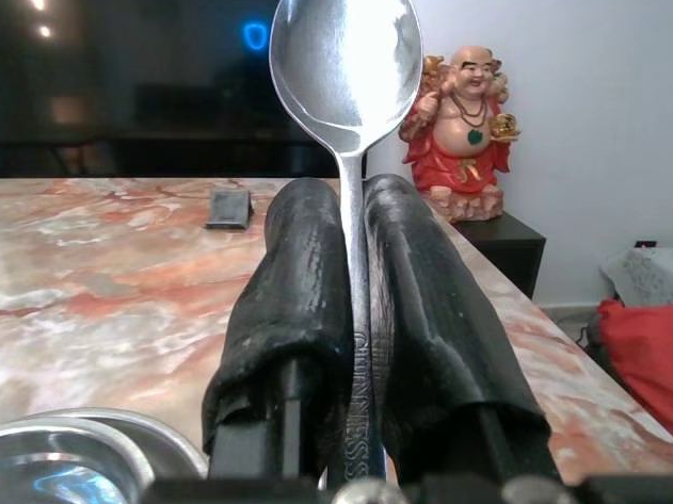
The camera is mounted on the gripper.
Check whether the distance from the camera to the point at (343, 453) is below 4cm. No
How far away from the viewer does the point at (309, 119) sit, in centimetres? ~11.4cm
camera to the point at (156, 402) distance pls
I need it in centimetres. ~30.9cm
depth check: the point at (190, 436) vs the point at (117, 280), which is farther The point at (117, 280)
For the point at (317, 136) and the point at (58, 297), whose distance to the camera is larger? The point at (58, 297)
Kindly provide the distance between the point at (309, 119) and the point at (317, 136). I need it in centimetres. ~0.6cm
